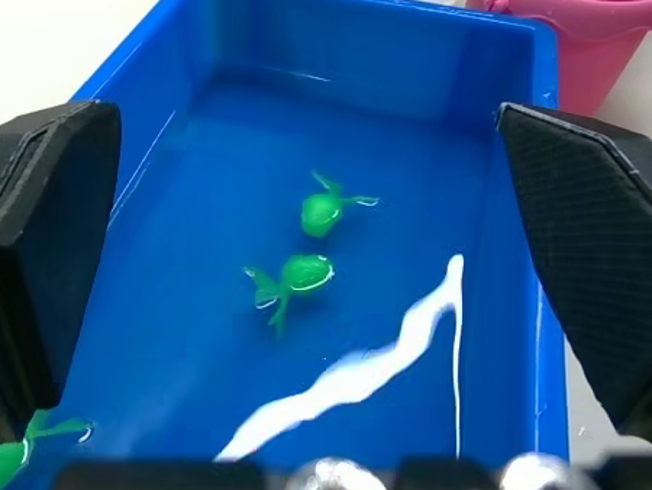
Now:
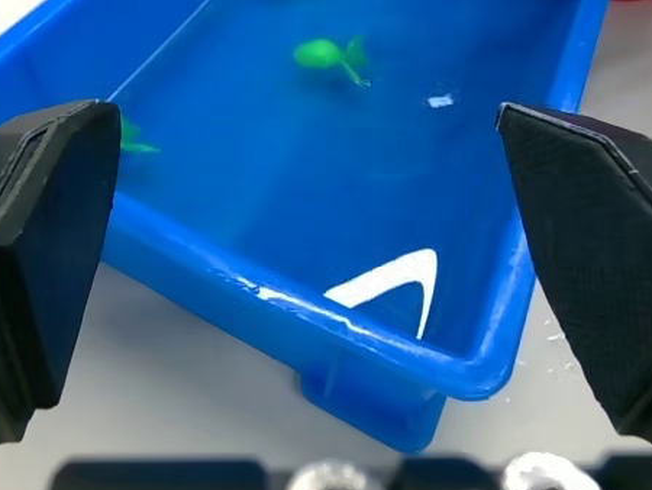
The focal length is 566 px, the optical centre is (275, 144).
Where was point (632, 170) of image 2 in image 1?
on the gripper
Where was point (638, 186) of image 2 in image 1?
on the gripper
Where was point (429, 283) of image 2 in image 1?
out of view
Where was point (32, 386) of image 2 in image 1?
on the gripper
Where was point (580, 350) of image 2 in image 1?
on the gripper
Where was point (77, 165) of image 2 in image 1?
on the gripper
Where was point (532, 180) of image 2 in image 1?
on the gripper
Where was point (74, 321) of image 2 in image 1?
on the gripper
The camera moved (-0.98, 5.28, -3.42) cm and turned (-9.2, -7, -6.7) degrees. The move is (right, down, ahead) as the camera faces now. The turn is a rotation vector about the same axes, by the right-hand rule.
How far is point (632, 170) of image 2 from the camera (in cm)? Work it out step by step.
Same point in image 1: it moves with the camera, so can't triangulate
Depth: about 6.7 cm
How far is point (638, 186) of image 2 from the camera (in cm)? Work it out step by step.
Same point in image 1: it moves with the camera, so can't triangulate
Depth: about 6.5 cm
